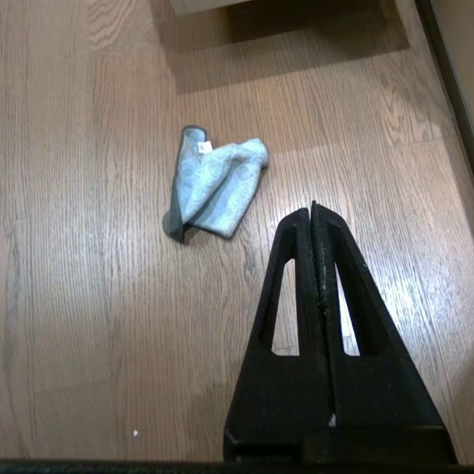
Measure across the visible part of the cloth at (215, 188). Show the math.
True span ≈ 12.6 cm
Endpoints: (174, 180), (252, 197)
Span in the image = √((252 - 174)² + (197 - 180)²) = 80 px
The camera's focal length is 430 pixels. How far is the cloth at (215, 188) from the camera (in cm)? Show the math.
Depth = focal length × true span / span in the image = 430 × 12.6 / 80 = 67.7 cm
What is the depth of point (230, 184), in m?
0.68
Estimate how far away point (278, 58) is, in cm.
77.6
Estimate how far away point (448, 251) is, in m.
0.66
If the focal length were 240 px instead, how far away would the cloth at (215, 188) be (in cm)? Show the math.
Depth = focal length × true span / span in the image = 240 × 12.6 / 80 = 37.8 cm
